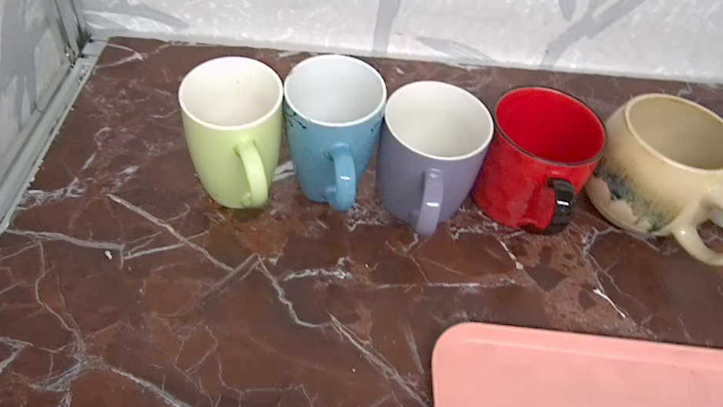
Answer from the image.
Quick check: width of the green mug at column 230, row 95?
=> Maybe 74 mm.
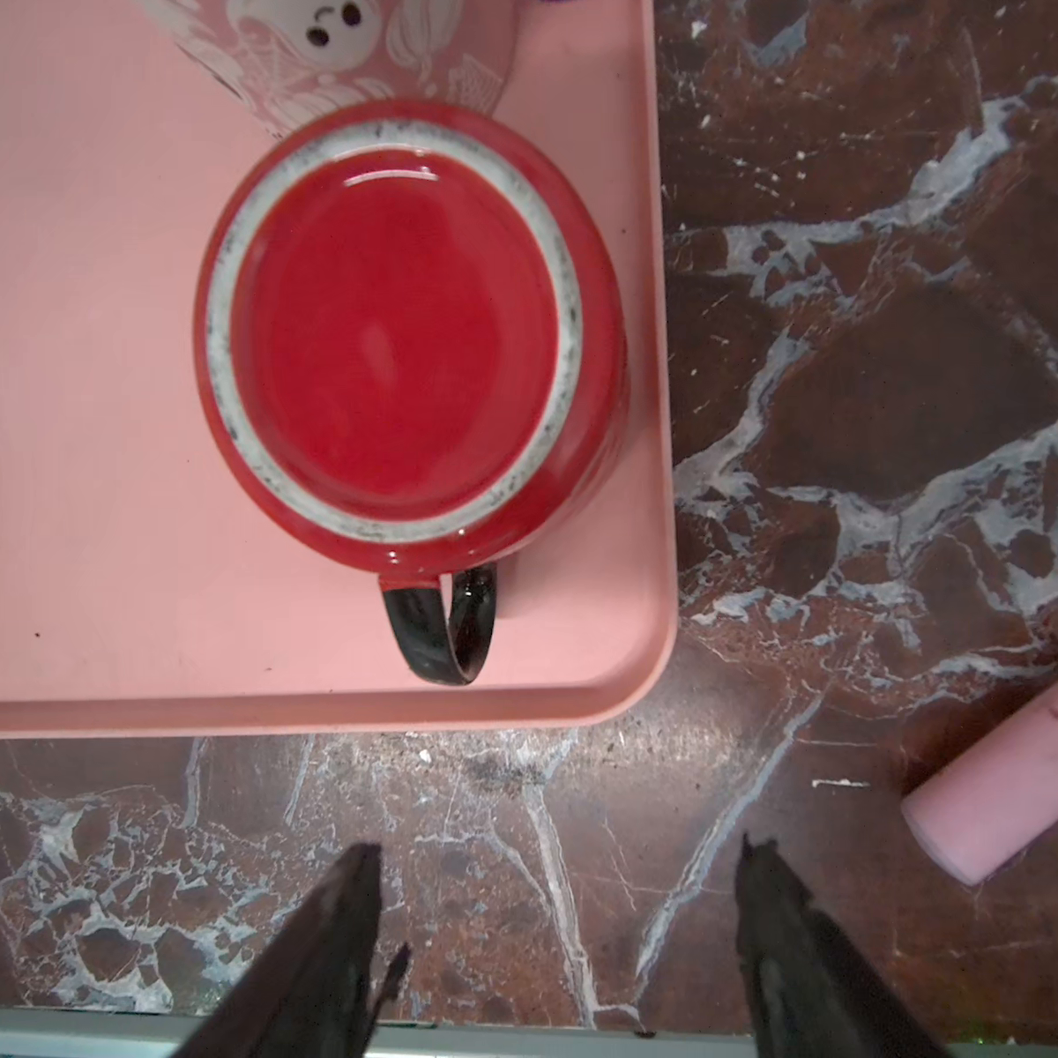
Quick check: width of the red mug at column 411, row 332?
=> Maybe 79 mm.
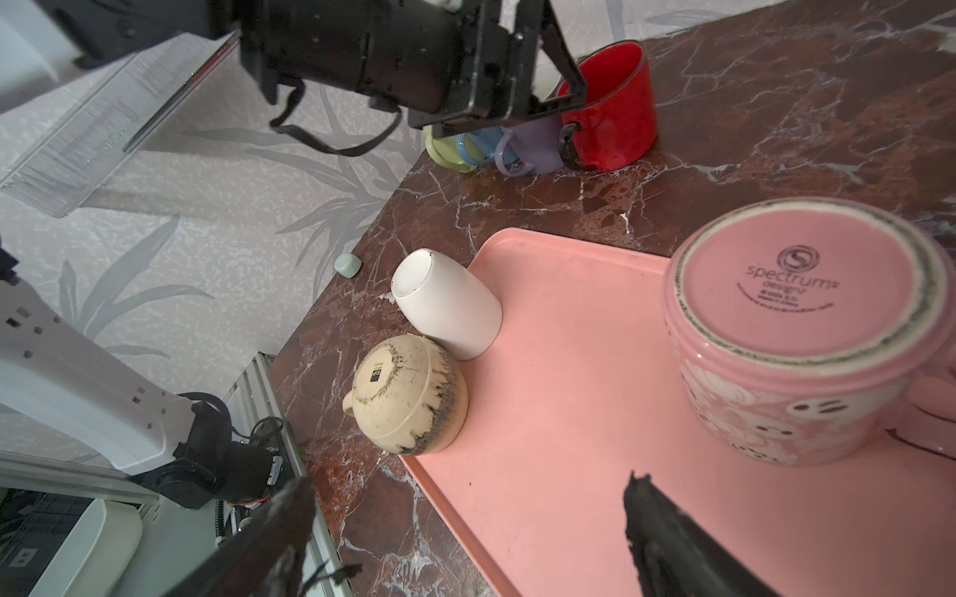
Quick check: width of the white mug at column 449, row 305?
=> Maybe 72 mm.
